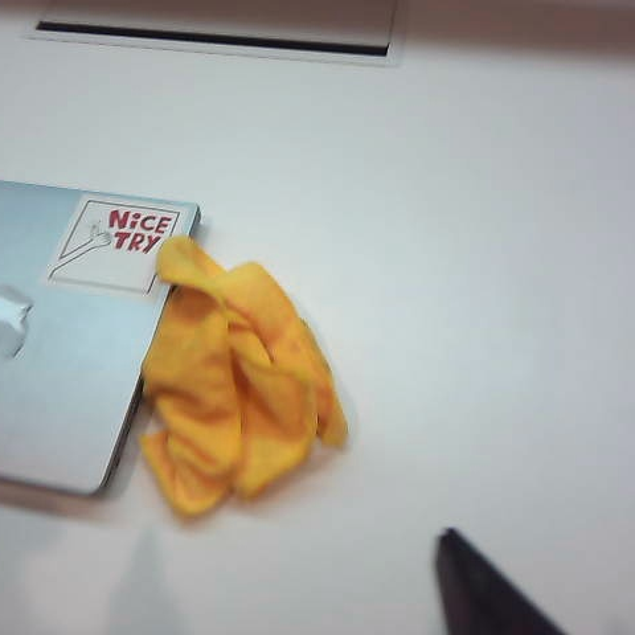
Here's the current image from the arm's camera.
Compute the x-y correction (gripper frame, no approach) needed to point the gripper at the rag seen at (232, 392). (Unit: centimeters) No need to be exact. Left 2 centimeters, down 15 centimeters.
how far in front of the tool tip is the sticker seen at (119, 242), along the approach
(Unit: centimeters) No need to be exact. 35 centimeters.
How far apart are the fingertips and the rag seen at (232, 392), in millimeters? 265 millimeters.
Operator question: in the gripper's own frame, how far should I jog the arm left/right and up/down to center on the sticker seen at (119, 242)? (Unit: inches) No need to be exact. Left 4 inches, down 4 inches.
